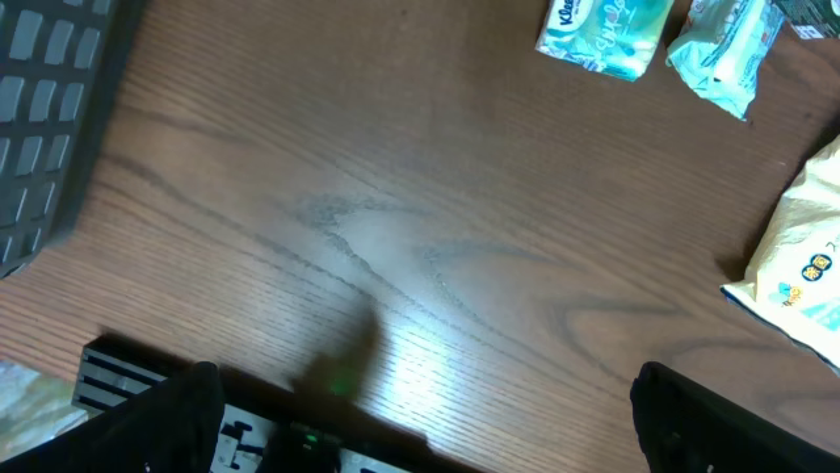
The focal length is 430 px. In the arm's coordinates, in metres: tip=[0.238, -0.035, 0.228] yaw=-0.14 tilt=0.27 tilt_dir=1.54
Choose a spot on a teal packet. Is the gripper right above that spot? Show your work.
Teal packet: at (718, 50)
Spot straight below the gripper: (429, 221)
Gap right in the picture ≈ 0.177 m
Gap up in the picture ≈ 0.116 m
Picture right, in the arm's axes = (cos(yaw), sin(yaw)) = (cos(-0.14), sin(-0.14)) = (0.990, -0.140)
Picture up, in the arm's axes = (-sin(yaw), cos(yaw)) = (0.140, 0.990)
Move = gap right × picture right + gap up × picture up = 0.177 × (0.990, -0.140) + 0.116 × (0.140, 0.990) = (0.191, 0.090) m
Target = tip + move = (0.238, -0.035) + (0.191, 0.090) = (0.429, 0.055) m
Length of the move = √(0.191² + 0.090²) = 0.211 m
Lined up (within 0.02 m)? 0.211 ≥ 0.02, so no
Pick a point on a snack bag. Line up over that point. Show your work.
Snack bag: at (785, 291)
Spot straight below the gripper: (429, 221)
Gap right in the picture ≈ 0.265 m
Gap up in the picture ≈ -0.044 m
Picture right, in the arm's axes = (cos(yaw), sin(yaw)) = (cos(-0.14), sin(-0.14)) = (0.990, -0.140)
Picture up, in the arm's axes = (-sin(yaw), cos(yaw)) = (0.140, 0.990)
Move = gap right × picture right + gap up × picture up = 0.265 × (0.990, -0.140) + (-0.044) × (0.140, 0.990) = (0.256, -0.081) m
Target = tip + move = (0.238, -0.035) + (0.256, -0.081) = (0.494, -0.116) m
Length of the move = √(0.256² + (-0.081)²) = 0.269 m
Lined up before the move (within 0.02 m)? 0.269 ≥ 0.02, so no
